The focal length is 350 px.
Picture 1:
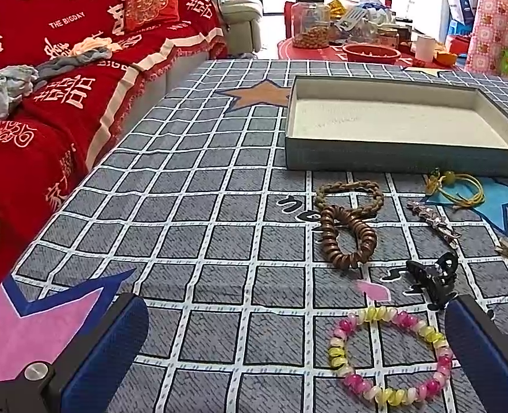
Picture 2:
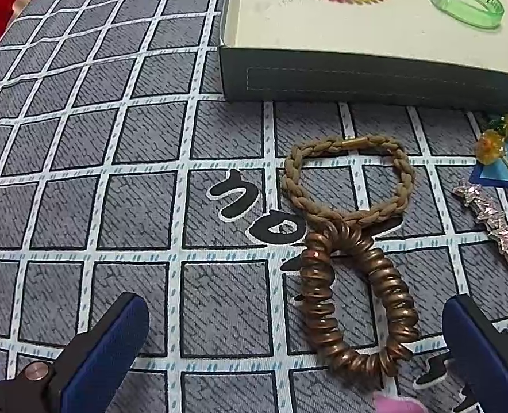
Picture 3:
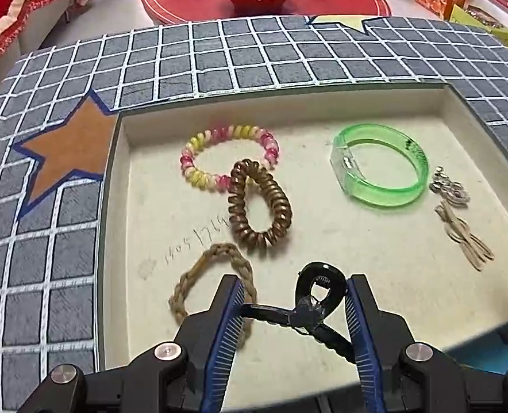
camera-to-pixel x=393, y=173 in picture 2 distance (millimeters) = 155
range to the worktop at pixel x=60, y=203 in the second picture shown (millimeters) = 153
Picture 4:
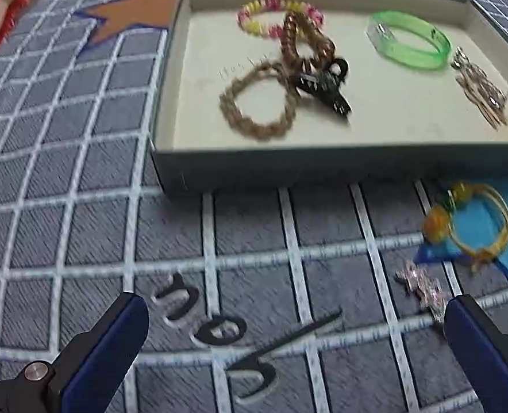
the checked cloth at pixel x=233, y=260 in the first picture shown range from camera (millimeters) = 253
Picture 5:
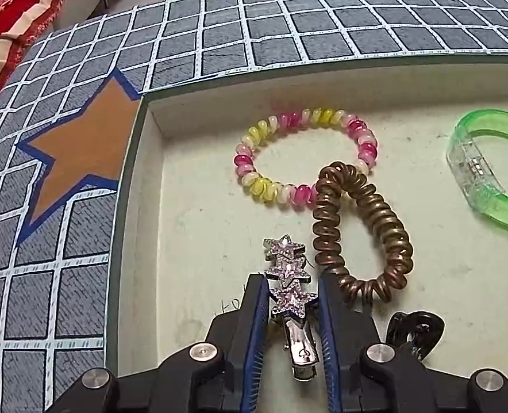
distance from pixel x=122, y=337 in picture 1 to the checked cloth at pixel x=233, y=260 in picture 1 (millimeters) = 161
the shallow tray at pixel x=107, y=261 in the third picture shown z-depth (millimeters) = 185
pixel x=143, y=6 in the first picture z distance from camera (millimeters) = 2030
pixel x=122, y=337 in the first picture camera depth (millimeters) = 95
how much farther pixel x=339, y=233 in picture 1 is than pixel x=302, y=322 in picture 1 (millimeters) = 62
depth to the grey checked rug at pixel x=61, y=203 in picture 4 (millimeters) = 179
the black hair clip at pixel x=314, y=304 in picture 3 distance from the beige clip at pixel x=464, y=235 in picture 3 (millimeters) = 160
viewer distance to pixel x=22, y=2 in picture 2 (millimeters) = 705
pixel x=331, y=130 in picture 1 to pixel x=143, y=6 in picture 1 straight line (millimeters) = 2217
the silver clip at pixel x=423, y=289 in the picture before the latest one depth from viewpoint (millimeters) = 148
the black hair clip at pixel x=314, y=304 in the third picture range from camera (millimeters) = 112
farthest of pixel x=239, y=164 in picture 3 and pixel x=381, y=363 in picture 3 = pixel x=239, y=164 in picture 3
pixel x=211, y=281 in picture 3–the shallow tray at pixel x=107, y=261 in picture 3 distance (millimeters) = 61
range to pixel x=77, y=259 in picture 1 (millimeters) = 264
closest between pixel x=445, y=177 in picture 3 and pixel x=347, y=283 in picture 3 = pixel x=347, y=283 in picture 3
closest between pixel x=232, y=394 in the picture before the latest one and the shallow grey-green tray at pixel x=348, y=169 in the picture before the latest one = pixel x=232, y=394 in the picture before the latest one
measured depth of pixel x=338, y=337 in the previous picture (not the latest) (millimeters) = 143
